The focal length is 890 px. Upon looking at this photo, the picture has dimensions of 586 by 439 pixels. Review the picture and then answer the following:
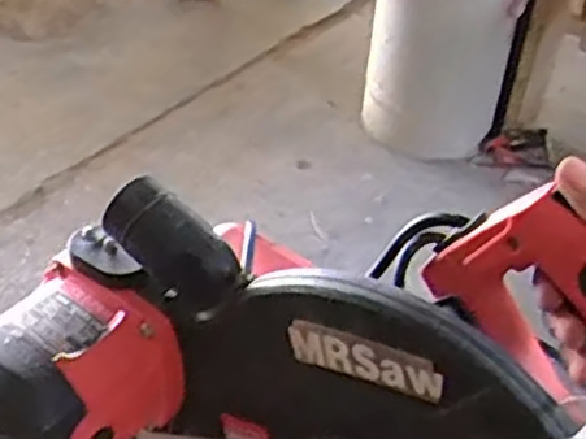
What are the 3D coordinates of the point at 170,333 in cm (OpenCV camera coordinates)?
(-7.2, 6.7, 51.9)

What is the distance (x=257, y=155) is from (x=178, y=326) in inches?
24.49

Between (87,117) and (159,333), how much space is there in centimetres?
71.0

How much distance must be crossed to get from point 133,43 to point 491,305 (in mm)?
926

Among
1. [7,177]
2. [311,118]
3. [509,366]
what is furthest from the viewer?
[311,118]

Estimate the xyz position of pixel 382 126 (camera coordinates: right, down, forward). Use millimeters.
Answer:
(114, -118, 1139)

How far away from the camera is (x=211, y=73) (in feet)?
4.23

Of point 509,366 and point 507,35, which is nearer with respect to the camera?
point 509,366

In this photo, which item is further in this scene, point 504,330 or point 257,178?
point 257,178

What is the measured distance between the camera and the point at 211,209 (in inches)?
42.13

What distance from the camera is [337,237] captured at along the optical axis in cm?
101.5

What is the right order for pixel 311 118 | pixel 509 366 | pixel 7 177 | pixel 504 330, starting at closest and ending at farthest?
pixel 509 366, pixel 504 330, pixel 7 177, pixel 311 118

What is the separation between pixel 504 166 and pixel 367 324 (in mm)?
744

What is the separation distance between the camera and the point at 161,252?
0.49m

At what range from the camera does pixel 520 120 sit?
1162mm

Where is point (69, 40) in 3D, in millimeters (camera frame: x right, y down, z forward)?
(-326, -260, 1289)

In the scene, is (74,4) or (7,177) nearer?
(7,177)

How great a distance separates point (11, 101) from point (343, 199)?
470 mm

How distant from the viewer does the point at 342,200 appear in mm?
1069

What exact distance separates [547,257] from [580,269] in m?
0.02

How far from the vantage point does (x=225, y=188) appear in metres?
1.08

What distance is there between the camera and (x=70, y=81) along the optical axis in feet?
4.04

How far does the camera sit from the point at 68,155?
3.606ft
